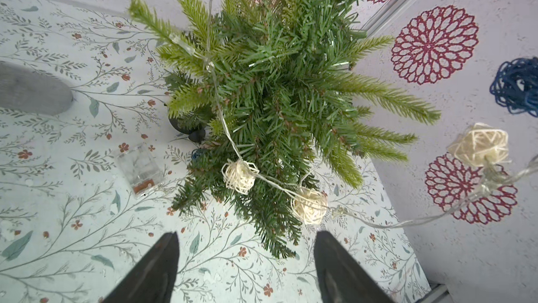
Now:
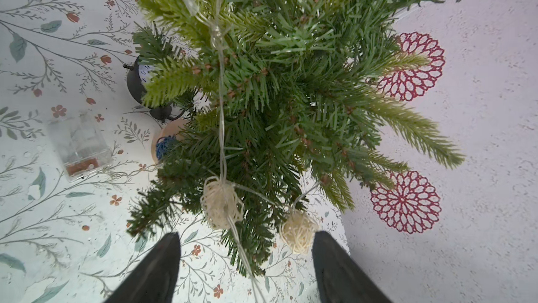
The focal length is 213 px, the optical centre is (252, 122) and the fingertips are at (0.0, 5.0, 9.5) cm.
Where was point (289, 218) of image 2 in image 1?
[297, 194]
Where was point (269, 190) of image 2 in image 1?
[278, 174]
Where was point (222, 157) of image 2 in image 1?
[236, 153]
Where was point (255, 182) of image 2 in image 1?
[265, 168]
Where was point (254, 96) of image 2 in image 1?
[244, 99]
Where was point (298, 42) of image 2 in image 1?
[266, 54]
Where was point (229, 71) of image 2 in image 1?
[222, 85]
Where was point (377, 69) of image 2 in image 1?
[347, 57]
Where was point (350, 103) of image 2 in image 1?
[321, 87]
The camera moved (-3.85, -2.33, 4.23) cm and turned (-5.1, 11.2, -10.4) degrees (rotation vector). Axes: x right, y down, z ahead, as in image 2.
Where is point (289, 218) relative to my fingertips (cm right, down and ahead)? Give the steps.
Match in image 1: (297, 194)
Lens distortion: small
With the camera's turn undone = (297, 194) rotated by (5.1, -11.2, 10.4) degrees = (243, 175)
Parallax in x = 243 − 289 = -46 px
Pixels from centre = 243 − 252 = -9 px
Depth = (focal length × move right − pixels from centre × move ahead) ÷ parallax = (213 × (-3.85) − (-9) × 4.23) ÷ (-46) = (-820.05 − (-38.07)) ÷ (-46) = -781.98 ÷ (-46) = 17.0 cm
Right of the camera ≈ 3.0 cm
Down from the camera ≈ 7.3 cm
Offset = (right, down, depth) − fingertips = (3.0, 7.3, 17.0) − (0.0, 5.0, 9.5) = (3.0, 2.3, 7.5) cm
Is that point where the fingertips would close? no
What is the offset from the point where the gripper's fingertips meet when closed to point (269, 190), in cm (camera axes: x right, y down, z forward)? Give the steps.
Match in image 1: (278, 174)
Lens distortion: small
With the camera's turn undone = (278, 174) rotated by (5.1, -11.2, 10.4) degrees = (228, 154)
Parallax in x = 228 − 269 = -41 px
Pixels from centre = 228 − 252 = -24 px
Depth = (focal length × move right − pixels from centre × move ahead) ÷ parallax = (213 × (-3.85) − (-24) × 4.23) ÷ (-41) = (-820.05 − (-101.52)) ÷ (-41) = -718.53 ÷ (-41) = 17.5 cm
Right of the camera ≈ 1.4 cm
Down from the camera ≈ 5.3 cm
Offset = (right, down, depth) − fingertips = (1.4, 5.3, 17.5) − (0.0, 5.0, 9.5) = (1.4, 0.3, 8.0) cm
Is that point where the fingertips would close? no
